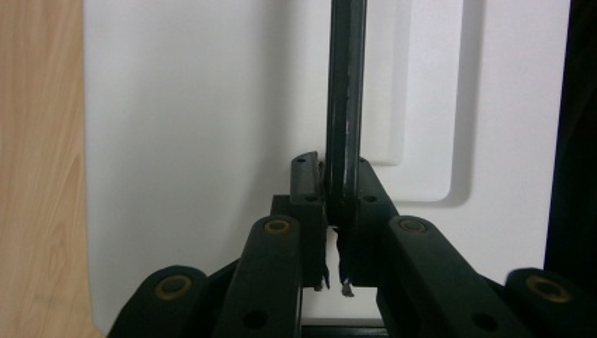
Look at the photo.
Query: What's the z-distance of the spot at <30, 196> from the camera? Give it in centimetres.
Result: Approx. 31.3 cm
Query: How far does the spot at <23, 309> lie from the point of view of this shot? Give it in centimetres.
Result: Approx. 31.9 cm
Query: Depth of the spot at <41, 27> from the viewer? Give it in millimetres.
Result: Approx. 304 mm
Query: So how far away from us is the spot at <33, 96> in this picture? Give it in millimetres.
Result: Approx. 308 mm
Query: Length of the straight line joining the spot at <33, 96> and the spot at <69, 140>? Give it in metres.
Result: Approx. 0.056 m
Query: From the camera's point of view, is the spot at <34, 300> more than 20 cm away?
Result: Yes
